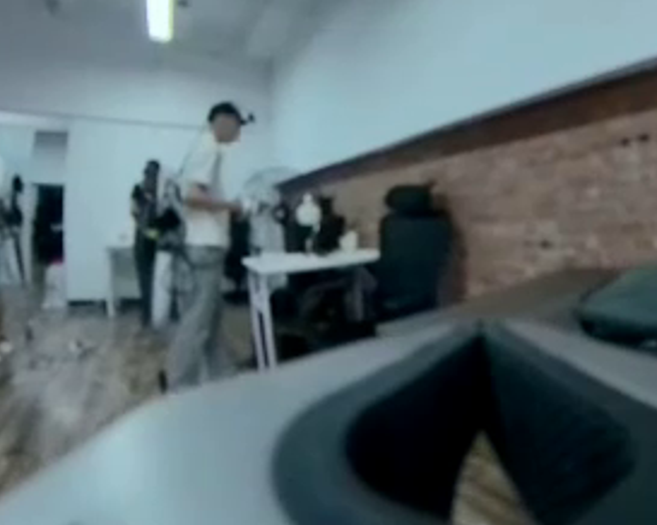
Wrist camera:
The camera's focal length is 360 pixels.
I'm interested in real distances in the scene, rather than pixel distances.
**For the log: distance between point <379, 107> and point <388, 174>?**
roughly 1.4ft

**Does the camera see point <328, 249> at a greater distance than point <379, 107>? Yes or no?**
yes

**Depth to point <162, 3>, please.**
roughly 8.7ft

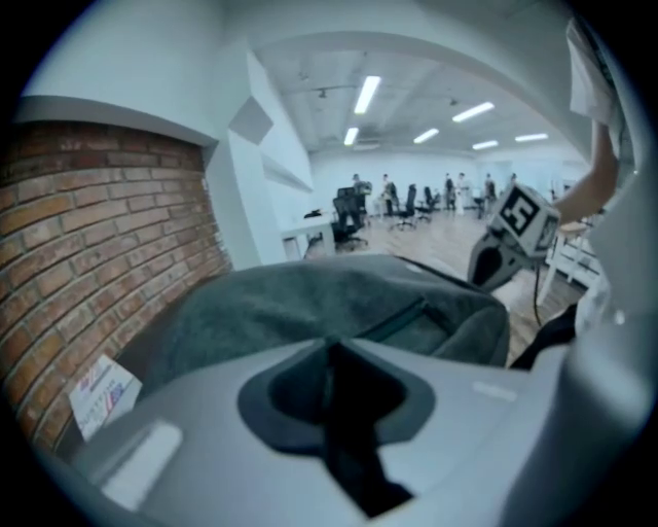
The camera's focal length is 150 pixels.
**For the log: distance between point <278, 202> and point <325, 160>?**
roughly 11.4ft

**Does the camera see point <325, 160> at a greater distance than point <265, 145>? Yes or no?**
yes

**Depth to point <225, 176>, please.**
roughly 2.2ft

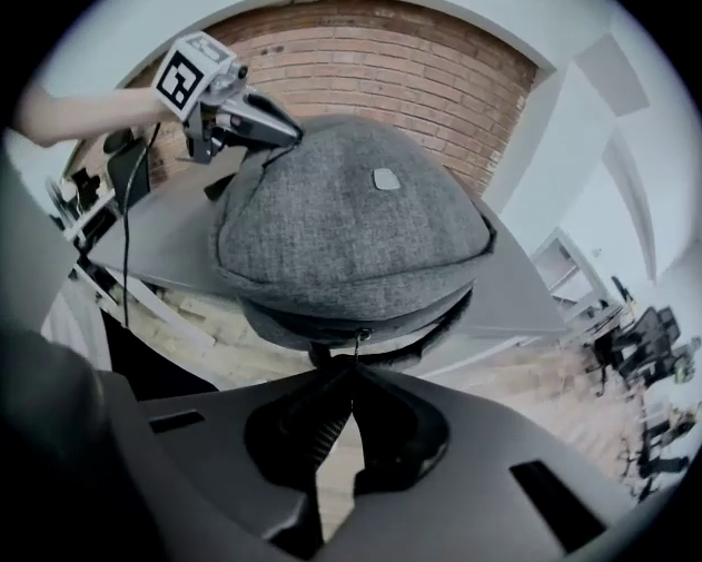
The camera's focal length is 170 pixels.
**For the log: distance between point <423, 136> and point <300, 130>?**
roughly 2.3ft

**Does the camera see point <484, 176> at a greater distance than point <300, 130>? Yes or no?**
yes

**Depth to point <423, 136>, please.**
roughly 1.9ft

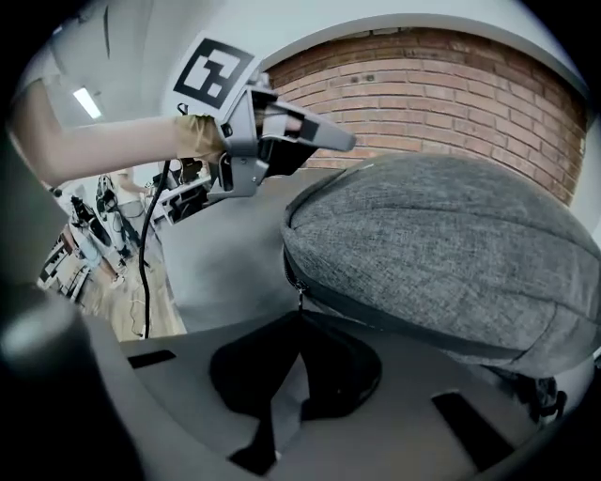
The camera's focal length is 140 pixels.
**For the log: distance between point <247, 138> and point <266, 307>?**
roughly 0.5ft

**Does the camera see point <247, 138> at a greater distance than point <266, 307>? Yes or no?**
no

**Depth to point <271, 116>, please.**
roughly 0.3ft

